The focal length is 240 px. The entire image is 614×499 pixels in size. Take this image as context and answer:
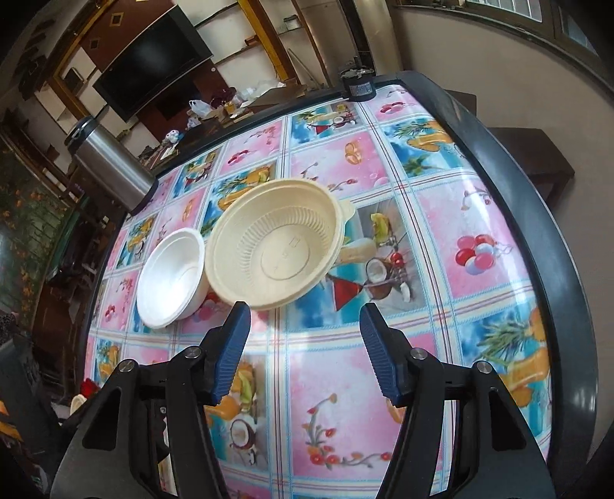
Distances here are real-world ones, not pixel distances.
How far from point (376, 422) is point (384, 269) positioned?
13.4cm

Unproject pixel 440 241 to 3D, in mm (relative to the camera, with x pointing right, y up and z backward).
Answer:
(127, 9, -194)

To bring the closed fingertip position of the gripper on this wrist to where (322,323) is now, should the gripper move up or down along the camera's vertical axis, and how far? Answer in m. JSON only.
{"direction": "down", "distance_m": 0.028}

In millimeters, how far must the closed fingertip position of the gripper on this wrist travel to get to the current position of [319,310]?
86

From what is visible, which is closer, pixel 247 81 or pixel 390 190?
pixel 390 190

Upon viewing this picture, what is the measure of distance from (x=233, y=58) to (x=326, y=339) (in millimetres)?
2361

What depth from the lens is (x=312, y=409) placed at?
0.168m

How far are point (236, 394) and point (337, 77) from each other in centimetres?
226.5

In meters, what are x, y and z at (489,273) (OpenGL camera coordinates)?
(0.160, -0.019, -0.159)

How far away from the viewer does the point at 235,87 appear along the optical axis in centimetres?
180.8

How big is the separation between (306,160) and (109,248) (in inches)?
23.09

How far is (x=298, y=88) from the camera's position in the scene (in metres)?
1.268

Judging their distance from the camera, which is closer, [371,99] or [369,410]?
[369,410]

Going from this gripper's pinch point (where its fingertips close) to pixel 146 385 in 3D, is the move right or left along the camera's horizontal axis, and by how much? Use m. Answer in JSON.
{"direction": "left", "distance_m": 0.055}

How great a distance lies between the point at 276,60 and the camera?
1552 millimetres

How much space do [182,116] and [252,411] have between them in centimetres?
264.6

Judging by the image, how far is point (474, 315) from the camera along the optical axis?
0.151 meters

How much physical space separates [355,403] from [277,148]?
37.9 centimetres

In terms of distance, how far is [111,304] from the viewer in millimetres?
361

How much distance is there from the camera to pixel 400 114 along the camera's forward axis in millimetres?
311

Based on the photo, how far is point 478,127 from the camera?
0.242 meters

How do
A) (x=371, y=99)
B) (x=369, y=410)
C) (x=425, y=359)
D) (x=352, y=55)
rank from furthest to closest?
(x=352, y=55), (x=371, y=99), (x=369, y=410), (x=425, y=359)

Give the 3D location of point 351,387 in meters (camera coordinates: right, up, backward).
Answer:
(0.038, -0.111, -0.167)

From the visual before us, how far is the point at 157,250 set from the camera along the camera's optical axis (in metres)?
0.283

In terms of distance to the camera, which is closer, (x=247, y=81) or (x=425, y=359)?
(x=425, y=359)

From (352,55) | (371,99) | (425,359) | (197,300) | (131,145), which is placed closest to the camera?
(425,359)

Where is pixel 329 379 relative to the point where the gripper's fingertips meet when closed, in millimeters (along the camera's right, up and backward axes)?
(20, -71, -48)
